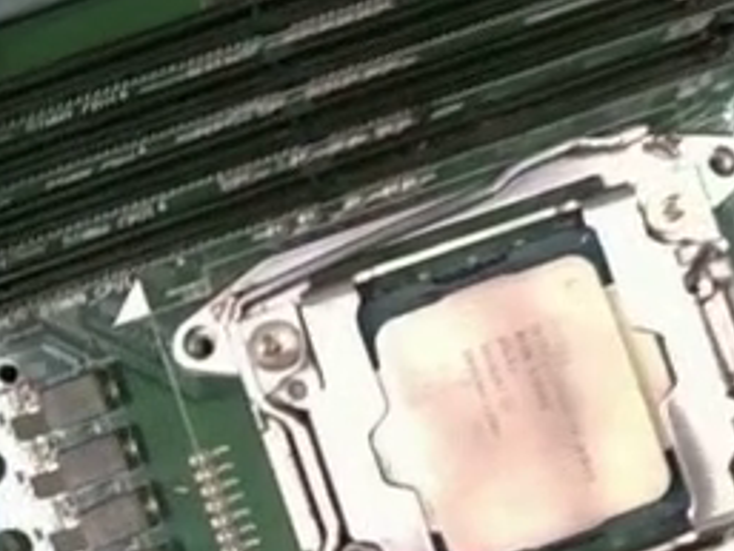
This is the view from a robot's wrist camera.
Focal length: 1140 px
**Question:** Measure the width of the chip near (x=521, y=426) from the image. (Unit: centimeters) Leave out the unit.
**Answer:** 4

